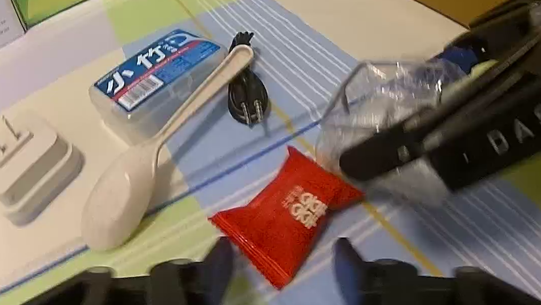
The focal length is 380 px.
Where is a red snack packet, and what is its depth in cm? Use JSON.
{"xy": [287, 212], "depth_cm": 17.1}
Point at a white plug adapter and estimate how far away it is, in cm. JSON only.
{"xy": [30, 165], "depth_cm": 18.0}
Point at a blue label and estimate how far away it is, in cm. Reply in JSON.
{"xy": [161, 80], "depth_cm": 21.3}
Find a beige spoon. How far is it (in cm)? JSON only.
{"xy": [125, 180], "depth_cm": 18.0}
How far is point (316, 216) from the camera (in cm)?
17.1
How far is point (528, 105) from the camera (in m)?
0.09
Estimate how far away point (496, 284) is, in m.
0.08
